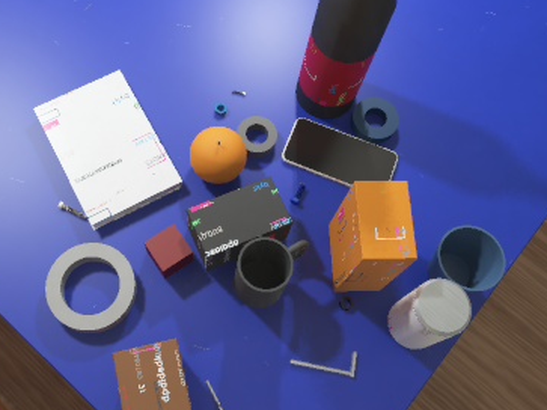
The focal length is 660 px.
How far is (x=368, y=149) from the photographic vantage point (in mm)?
954

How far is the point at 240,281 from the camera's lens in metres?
0.797

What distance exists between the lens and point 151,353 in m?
0.689

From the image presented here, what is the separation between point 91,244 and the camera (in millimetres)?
851

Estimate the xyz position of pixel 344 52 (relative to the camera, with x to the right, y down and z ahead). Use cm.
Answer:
(8.5, -18.6, 80.5)

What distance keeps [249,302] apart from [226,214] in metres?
0.116

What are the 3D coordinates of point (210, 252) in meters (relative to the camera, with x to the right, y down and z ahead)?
(-0.078, 0.058, 0.813)

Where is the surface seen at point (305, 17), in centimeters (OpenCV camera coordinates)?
(4.9, -29.3, 102.9)

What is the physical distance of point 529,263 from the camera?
1.882 meters

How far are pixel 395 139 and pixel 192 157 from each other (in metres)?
0.302

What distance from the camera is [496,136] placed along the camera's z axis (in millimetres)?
991

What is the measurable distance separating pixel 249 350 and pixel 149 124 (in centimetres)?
33.8

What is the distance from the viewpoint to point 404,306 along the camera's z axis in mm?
808

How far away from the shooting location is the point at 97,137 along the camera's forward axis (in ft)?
2.963

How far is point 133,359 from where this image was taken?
2.246 ft
